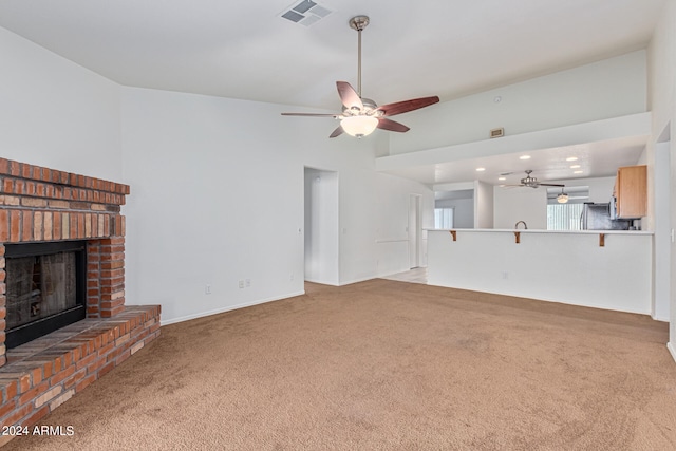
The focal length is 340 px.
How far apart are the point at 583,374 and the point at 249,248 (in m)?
3.80

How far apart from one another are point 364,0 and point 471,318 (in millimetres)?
3489

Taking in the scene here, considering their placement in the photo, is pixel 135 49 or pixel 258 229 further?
pixel 258 229

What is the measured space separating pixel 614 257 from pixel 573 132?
1.78 m

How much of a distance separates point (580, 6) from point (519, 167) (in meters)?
3.53

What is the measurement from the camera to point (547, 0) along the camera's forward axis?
9.55ft

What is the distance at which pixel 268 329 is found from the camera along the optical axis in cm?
369

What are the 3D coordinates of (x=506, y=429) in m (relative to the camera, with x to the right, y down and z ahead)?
(0.92, 1.11, 1.88)

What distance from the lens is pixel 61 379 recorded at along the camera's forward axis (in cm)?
214

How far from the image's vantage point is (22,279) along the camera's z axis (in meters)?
2.40

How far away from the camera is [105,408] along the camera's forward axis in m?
2.10

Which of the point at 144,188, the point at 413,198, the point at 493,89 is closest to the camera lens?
the point at 144,188

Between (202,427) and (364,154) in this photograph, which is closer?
(202,427)

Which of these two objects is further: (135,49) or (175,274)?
(175,274)

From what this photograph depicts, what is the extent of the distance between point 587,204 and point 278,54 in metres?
6.67

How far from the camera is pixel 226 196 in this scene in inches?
176

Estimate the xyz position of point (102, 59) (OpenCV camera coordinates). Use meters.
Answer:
(-2.17, -1.53, 3.19)

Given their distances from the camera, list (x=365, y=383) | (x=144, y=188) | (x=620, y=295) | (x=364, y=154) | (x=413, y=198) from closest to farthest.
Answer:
(x=365, y=383) < (x=144, y=188) < (x=620, y=295) < (x=364, y=154) < (x=413, y=198)

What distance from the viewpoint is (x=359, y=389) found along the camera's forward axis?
2.34 meters

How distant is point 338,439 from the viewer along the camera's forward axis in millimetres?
1792

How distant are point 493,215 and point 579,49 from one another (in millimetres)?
5612

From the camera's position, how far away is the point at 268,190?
4934mm

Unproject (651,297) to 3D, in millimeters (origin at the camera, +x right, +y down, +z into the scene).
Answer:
(3976, 912, 4379)
